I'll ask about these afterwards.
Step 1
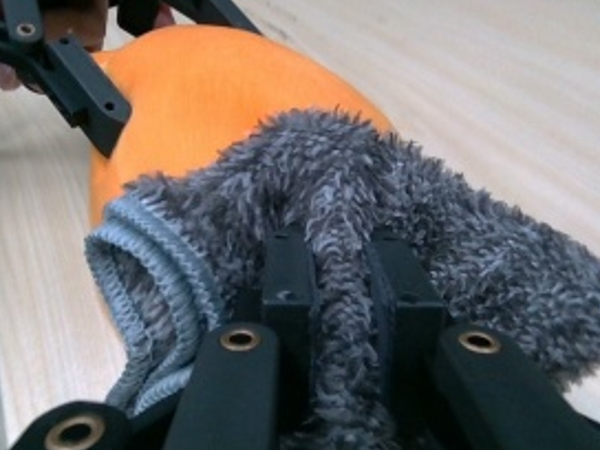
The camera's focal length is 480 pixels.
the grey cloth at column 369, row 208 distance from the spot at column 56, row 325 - 18.4 cm
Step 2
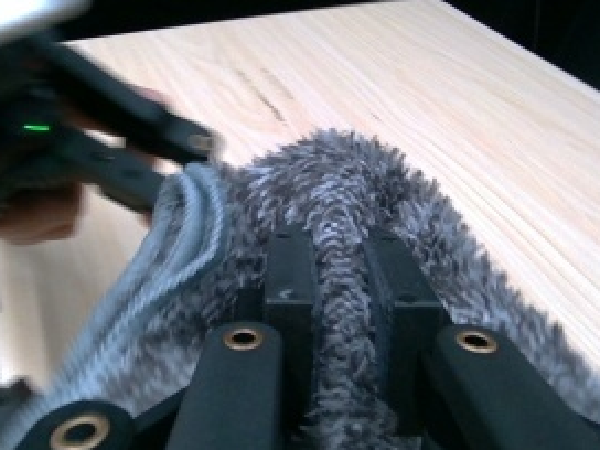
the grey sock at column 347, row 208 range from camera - 10.4 cm
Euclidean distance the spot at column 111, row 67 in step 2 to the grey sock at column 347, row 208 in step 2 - 41.3 cm
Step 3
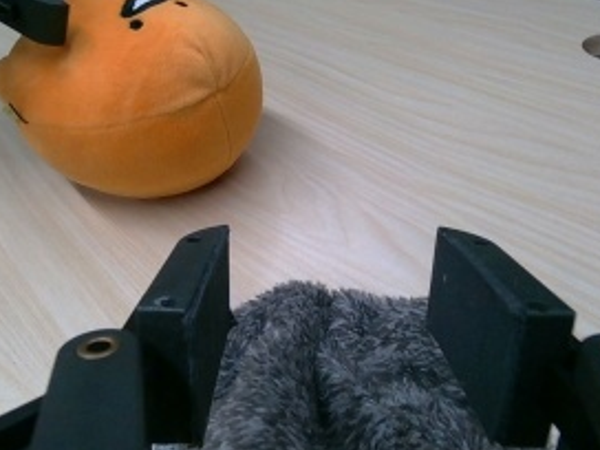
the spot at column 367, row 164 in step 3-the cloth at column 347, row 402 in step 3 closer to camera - the cloth at column 347, row 402 in step 3
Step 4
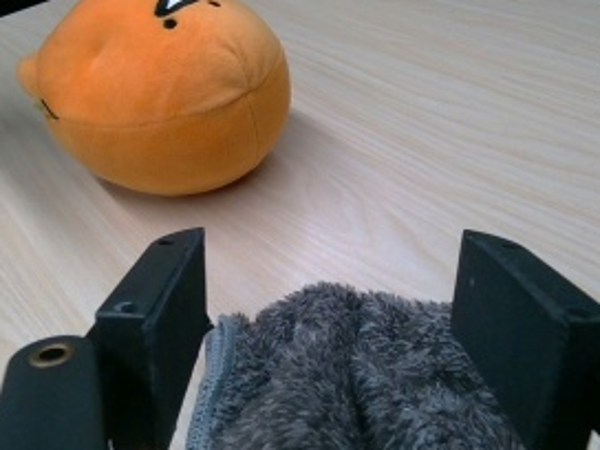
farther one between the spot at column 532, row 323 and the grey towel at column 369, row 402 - the grey towel at column 369, row 402
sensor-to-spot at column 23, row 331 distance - 22.0 cm
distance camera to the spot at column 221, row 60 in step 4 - 21.6 cm
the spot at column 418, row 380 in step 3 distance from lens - 15.2 cm
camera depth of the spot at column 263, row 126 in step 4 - 24.1 cm
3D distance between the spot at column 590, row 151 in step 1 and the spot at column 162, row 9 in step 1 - 24.0 cm
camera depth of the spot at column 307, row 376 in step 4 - 13.2 cm
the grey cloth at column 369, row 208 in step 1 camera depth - 9.9 cm
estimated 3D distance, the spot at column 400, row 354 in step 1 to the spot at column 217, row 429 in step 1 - 3.3 cm
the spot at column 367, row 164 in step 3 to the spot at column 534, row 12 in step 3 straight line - 25.8 cm
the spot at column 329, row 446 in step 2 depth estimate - 7.6 cm
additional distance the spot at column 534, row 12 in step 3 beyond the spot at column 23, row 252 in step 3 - 16.4 cm
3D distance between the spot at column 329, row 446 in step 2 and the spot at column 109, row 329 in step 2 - 4.8 cm
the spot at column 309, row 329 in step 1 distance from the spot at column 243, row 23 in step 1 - 15.0 cm
